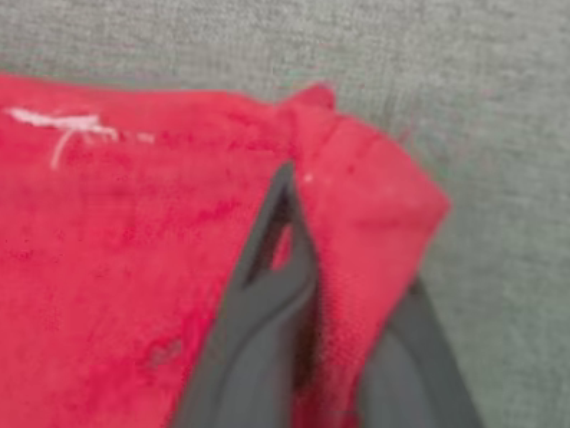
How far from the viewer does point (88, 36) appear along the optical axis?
0.153 meters

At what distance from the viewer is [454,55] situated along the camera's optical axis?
0.134 m

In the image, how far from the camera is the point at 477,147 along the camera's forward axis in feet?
0.431

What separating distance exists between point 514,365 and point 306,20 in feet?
0.255

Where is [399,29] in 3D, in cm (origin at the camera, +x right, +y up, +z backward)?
(2.3, 3.7, -13.7)

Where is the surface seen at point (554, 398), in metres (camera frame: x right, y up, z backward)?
(0.048, -0.032, -0.125)

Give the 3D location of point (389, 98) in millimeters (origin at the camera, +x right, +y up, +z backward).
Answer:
(21, 23, -136)

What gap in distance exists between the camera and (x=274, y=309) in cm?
7.7

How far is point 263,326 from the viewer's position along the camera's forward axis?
0.075 m

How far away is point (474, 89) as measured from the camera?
13.3cm

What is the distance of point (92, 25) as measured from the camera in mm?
153

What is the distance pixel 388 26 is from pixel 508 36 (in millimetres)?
24

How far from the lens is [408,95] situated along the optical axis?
135 millimetres

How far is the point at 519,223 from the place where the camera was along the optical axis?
0.129m
